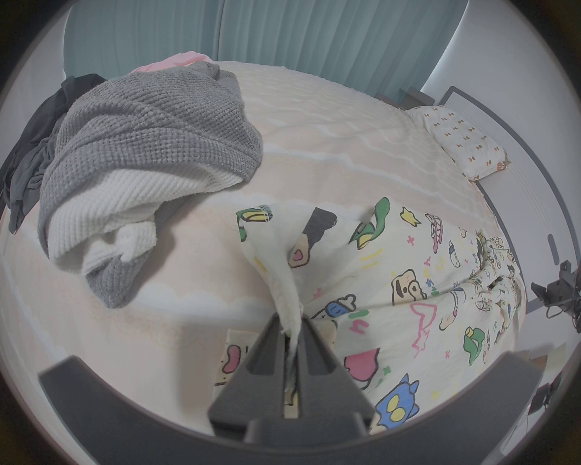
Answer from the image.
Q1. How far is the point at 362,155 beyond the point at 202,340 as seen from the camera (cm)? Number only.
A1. 12.7

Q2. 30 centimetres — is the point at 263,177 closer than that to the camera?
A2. Yep

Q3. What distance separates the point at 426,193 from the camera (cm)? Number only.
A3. 19.8

